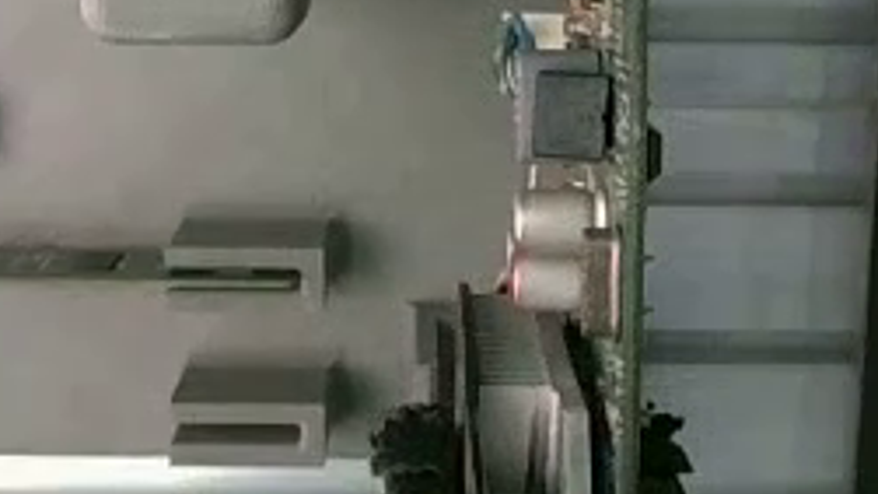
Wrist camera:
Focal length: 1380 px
Could a parallel gripper set to 4 centimetres close around the grey block at (236,415)? Format: JSON -> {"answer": true}
How long is the grey block at (236,415) from one end to the other? In cm, please. Format: JSON -> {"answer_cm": 3.5}
How far from the camera would you say the grey block at (236,415) is? In cm, please. Format: JSON -> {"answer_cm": 31.0}
